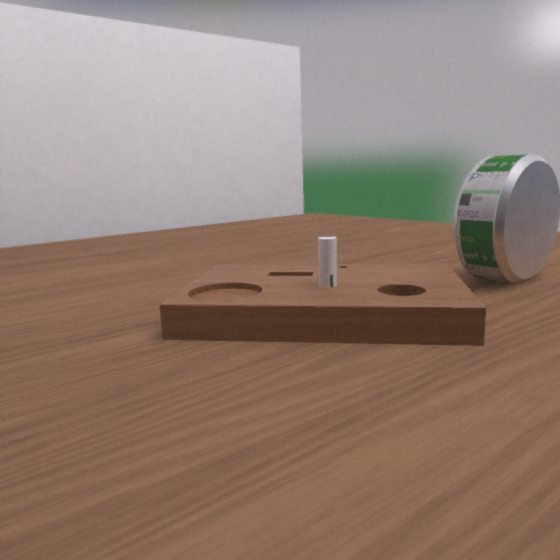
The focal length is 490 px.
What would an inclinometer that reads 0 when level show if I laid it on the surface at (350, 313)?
Around 90°
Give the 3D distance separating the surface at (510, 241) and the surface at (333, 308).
Around 14.5 centimetres
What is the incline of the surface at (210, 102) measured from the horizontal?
Around 90°
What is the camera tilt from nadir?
Around 77°
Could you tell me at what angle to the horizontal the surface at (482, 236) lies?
Around 81°
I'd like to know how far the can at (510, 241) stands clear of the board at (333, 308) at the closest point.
Around 1.7 centimetres
